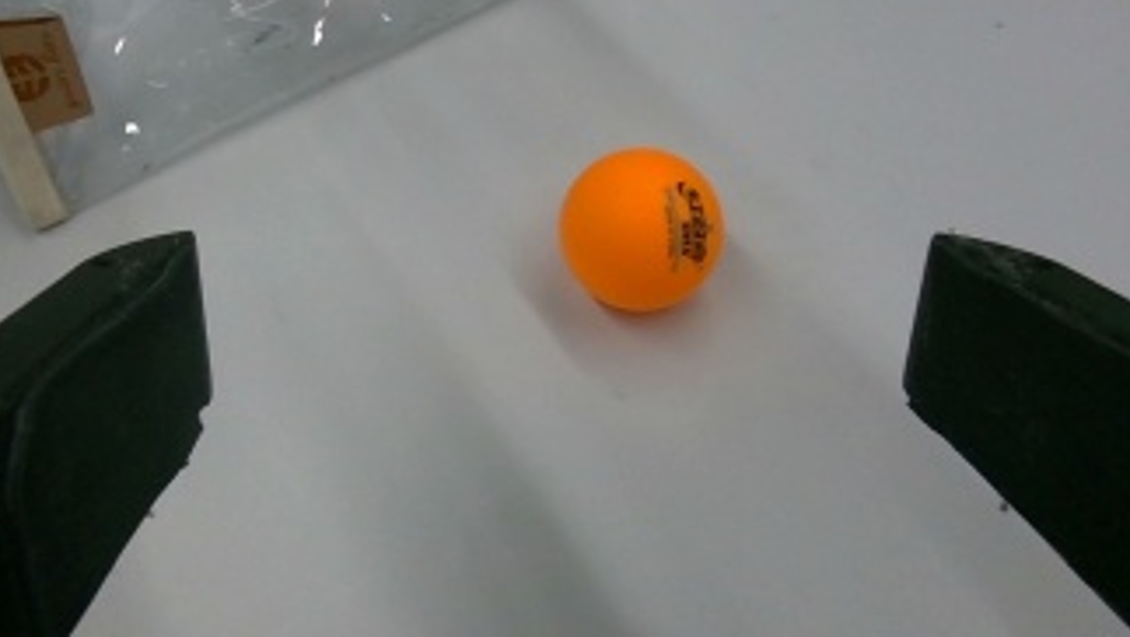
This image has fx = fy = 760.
> What is the real-world size of the label tag at its longest?
Approx. 3.0 centimetres
